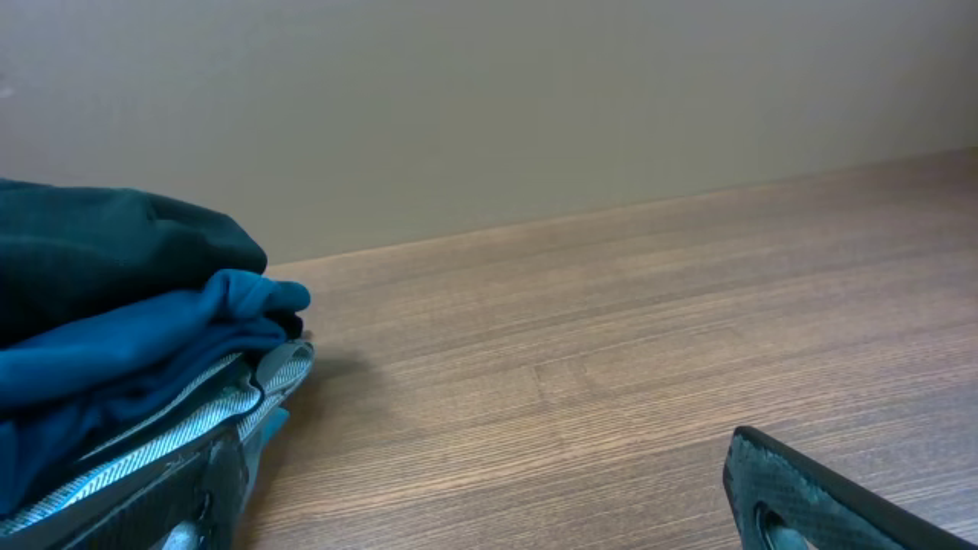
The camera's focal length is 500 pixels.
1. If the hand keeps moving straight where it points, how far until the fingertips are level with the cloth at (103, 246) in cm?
approximately 16.1 centimetres
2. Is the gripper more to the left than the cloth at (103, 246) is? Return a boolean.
false
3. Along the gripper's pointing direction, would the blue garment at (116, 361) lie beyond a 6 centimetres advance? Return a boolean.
true
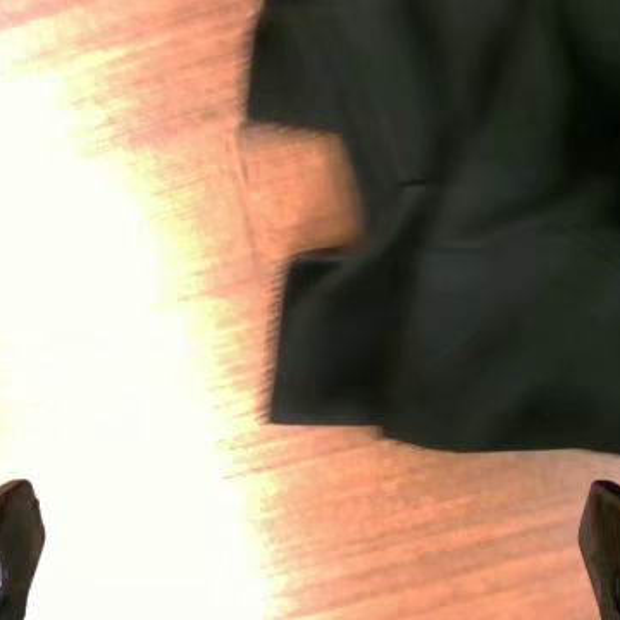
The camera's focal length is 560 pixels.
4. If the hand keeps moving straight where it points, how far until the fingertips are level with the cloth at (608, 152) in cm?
approximately 12.1 centimetres
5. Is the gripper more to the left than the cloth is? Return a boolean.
true
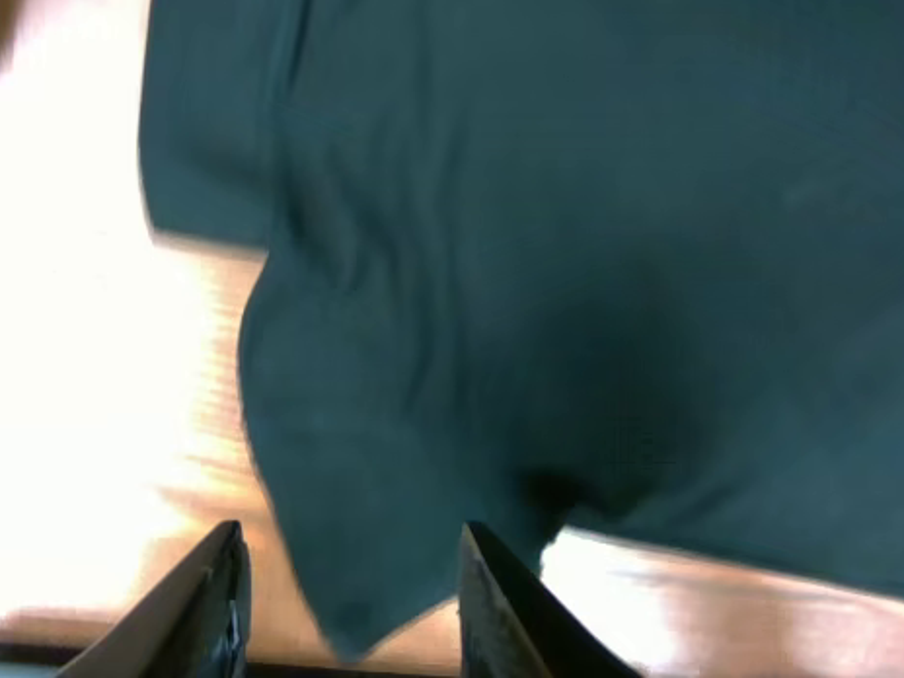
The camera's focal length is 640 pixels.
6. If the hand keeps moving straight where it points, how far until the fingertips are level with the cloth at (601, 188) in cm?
approximately 26.6 centimetres
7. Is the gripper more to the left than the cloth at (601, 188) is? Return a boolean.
true
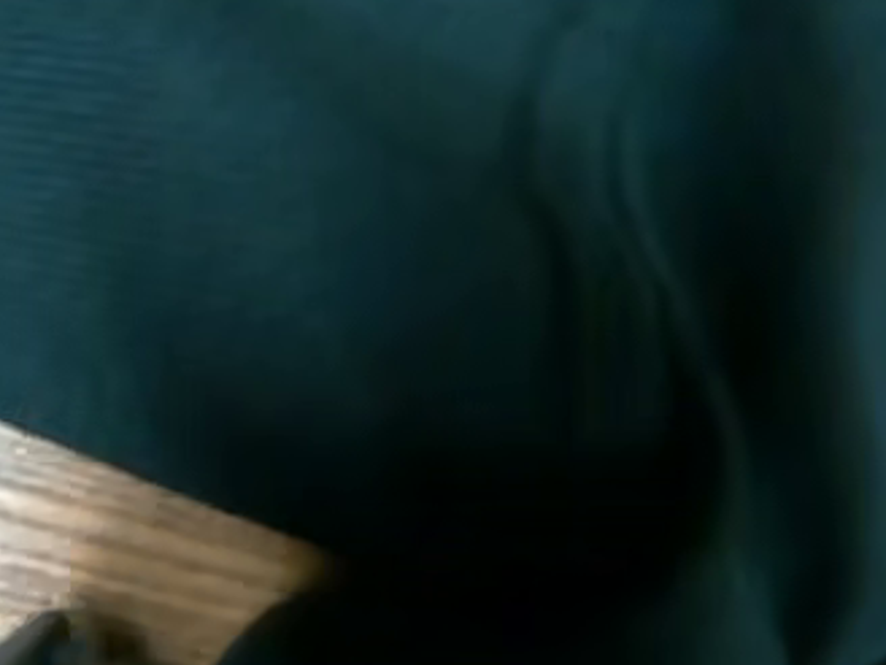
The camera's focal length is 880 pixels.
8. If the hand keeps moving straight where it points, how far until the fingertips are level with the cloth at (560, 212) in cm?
approximately 2.0 centimetres
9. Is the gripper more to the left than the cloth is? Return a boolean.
true
